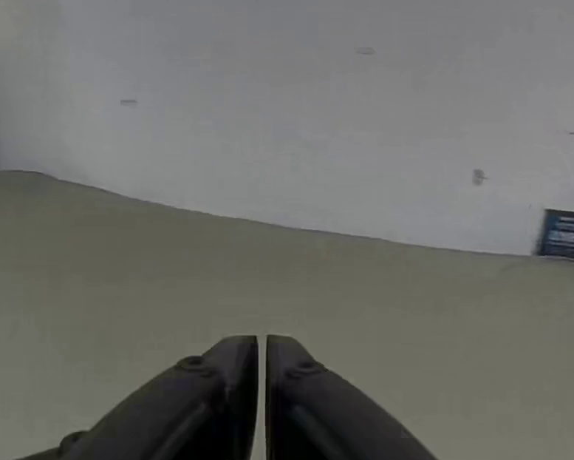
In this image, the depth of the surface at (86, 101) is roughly 111.4 cm.
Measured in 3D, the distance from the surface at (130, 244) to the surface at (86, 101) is 55.6 cm.
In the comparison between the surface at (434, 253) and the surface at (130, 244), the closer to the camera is the surface at (130, 244).
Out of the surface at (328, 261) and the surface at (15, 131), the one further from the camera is the surface at (15, 131).
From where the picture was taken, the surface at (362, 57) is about 97.2 cm away.
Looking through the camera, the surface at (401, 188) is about 107.0 cm away.
